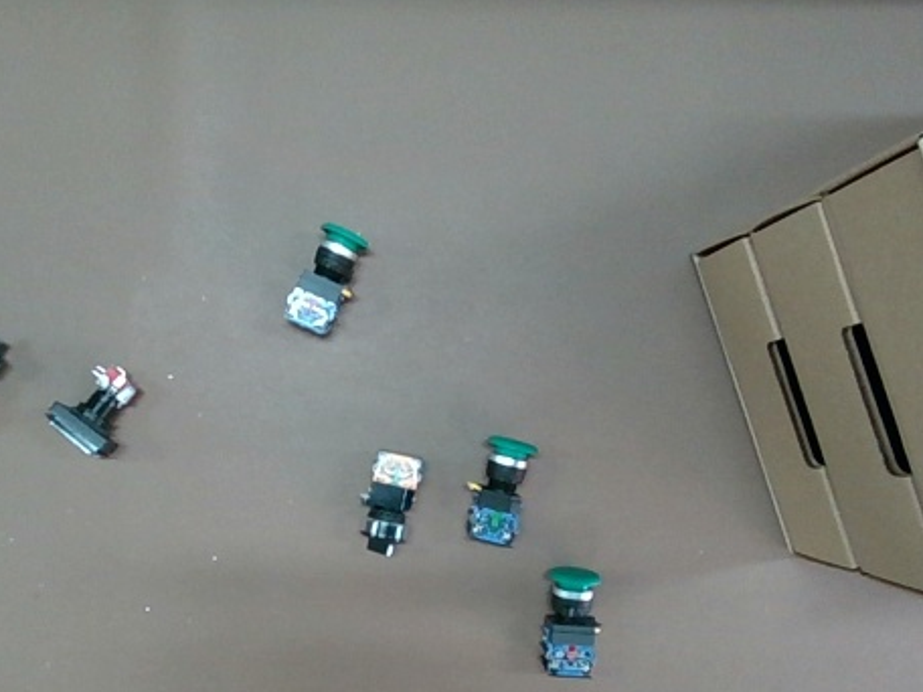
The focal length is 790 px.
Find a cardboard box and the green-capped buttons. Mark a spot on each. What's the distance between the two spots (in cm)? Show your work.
Cardboard box: at (881, 389), depth ≈ 42.2 cm
Green-capped buttons: at (507, 490), depth ≈ 57.9 cm
Gap across the image ≈ 18.4 cm
Depth gap = 57.9 − 42.2 = 15.7 cm
Straight-line distance = √(gap across the image² + depth gap²) = √(18.4² + 15.7²) = 24.2 cm
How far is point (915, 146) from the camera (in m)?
0.34
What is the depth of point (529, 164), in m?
0.58
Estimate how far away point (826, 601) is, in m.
0.58
